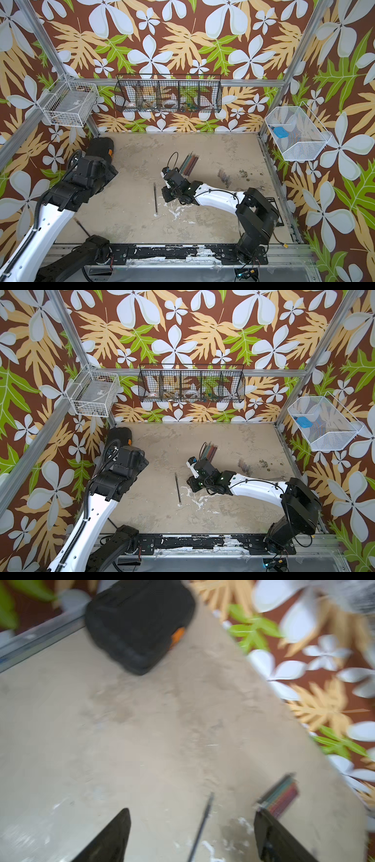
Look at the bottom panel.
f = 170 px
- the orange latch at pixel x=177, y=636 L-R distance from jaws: Left 3.6 centimetres
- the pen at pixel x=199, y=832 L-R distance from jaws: Right 1.2 centimetres
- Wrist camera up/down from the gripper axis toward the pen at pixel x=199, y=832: Down
